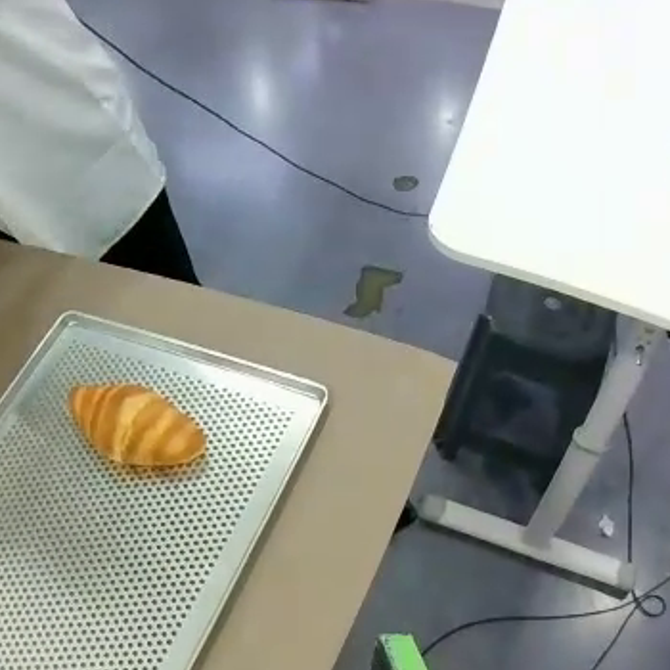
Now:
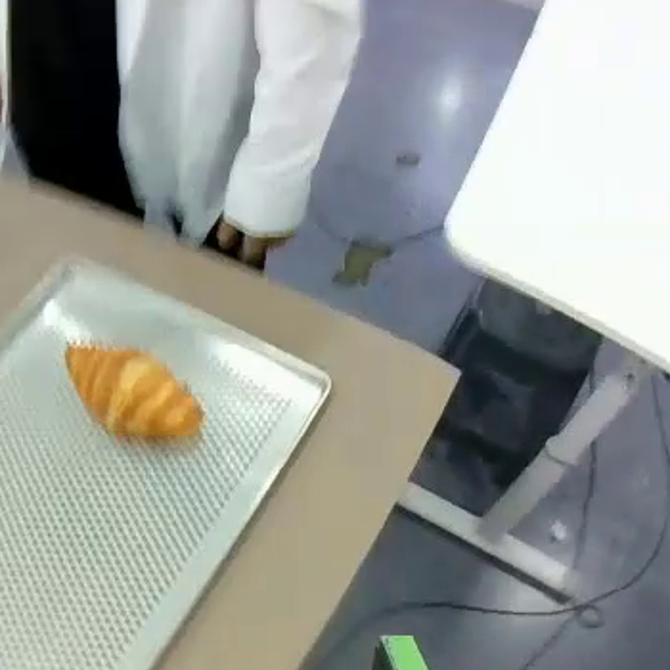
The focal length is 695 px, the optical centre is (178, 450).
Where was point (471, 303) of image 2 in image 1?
[481, 309]
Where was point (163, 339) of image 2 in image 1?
[162, 373]
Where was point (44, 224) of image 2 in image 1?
[40, 283]
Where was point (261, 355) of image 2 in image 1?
[258, 375]
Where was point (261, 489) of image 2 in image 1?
[270, 503]
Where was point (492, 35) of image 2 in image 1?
[471, 47]
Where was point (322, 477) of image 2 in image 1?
[331, 484]
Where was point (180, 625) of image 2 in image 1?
[204, 645]
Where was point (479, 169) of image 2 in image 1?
[455, 166]
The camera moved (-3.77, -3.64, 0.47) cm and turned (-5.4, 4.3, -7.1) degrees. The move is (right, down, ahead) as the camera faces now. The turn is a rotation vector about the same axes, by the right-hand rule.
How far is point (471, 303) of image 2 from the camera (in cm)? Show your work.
In image 1: (481, 309)
Lens distortion: too large to triangulate
Depth by eye ≈ 122.5 cm
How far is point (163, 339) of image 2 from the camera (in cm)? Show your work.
In image 1: (162, 373)
Lens distortion: small
With the camera's turn undone = (162, 373) rotated by (5.4, -4.3, 7.1) degrees = (123, 301)
Disparity in x = 123 - 163 = -40 px
Pixels from centre = 123 - 178 = -55 px
Depth = (focal length · move right - pixels from centre · move ahead) / disparity = (695 · (-3.77) - (-55) · 0.47) / (-40) = (-2620.15 - (-25.85)) / (-40) = -2594.3 / (-40) = 64.9 cm
